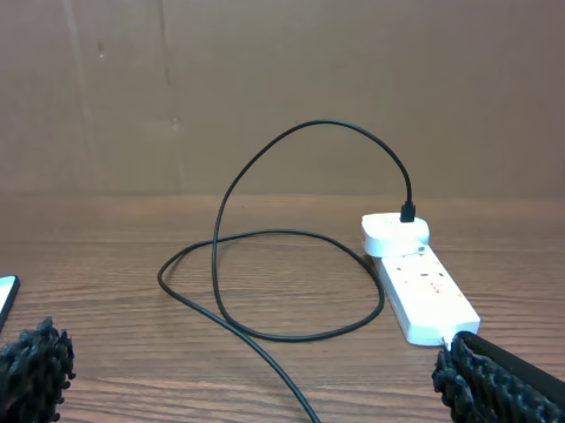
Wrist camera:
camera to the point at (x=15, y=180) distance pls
Close to 64.3 cm.
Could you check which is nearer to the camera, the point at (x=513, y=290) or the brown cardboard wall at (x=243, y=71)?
The point at (x=513, y=290) is closer.
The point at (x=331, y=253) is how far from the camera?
Estimated at 47.8 cm.
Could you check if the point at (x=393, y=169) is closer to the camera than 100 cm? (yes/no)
Yes
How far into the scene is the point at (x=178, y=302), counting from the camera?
Around 39.1 cm.
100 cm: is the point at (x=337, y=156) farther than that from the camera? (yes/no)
No
